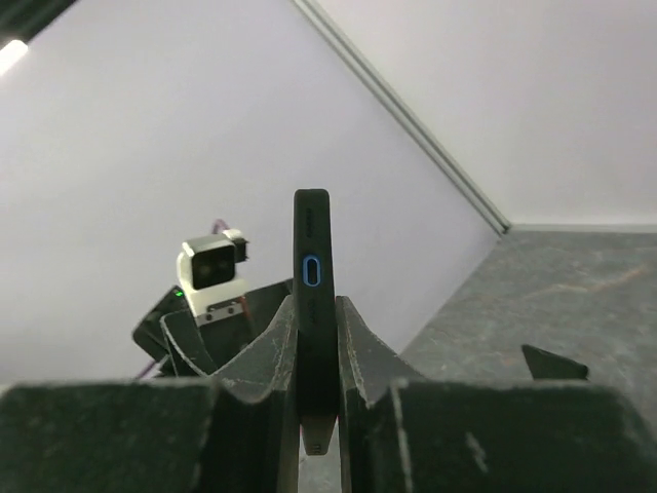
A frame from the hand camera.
Of the surface at (x=403, y=160) and the surface at (x=355, y=372), nearest the camera position is the surface at (x=355, y=372).
The direct distance between the surface at (x=322, y=314) and the surface at (x=34, y=26) works out to ninety-four centimetres.
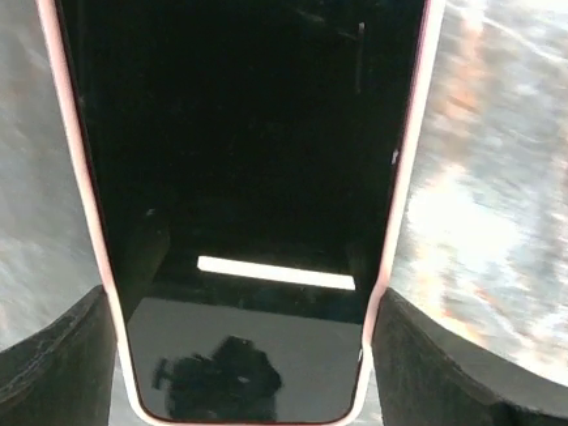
Of the surface at (x=196, y=63) and the surface at (x=217, y=346), nearest the camera position is the surface at (x=196, y=63).
The direct distance between the surface at (x=217, y=346) and the surface at (x=196, y=63) works out to eight centimetres.
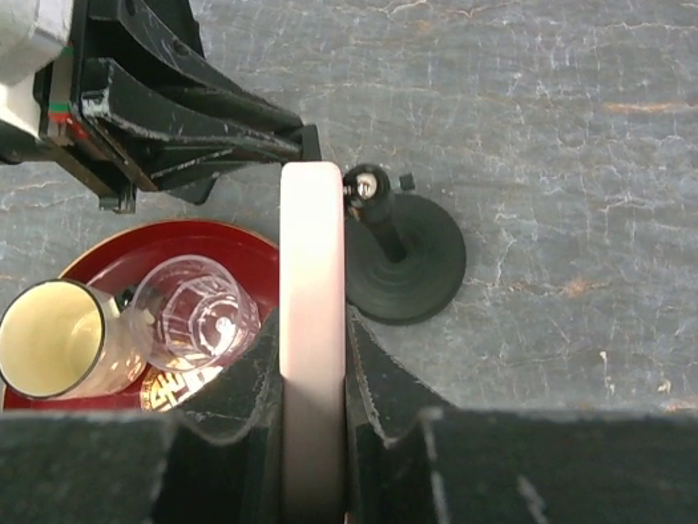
Of the surface at (x=516, y=168) and the surface at (x=174, y=146), nearest the camera position is the surface at (x=174, y=146).
The direct distance between the surface at (x=516, y=168) and the surface at (x=25, y=79) works out to thirty-nine centimetres.
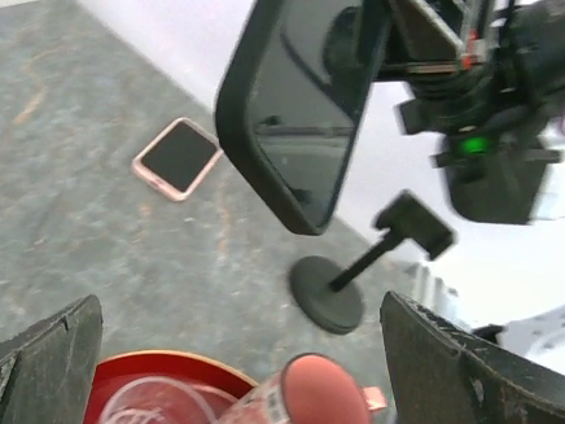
Of the surface at (x=520, y=291) and the surface at (x=123, y=274), nearest the camera position is the surface at (x=123, y=274).
The direct distance between the surface at (x=520, y=291) and the surface at (x=375, y=29) works out to seventy-four centimetres.
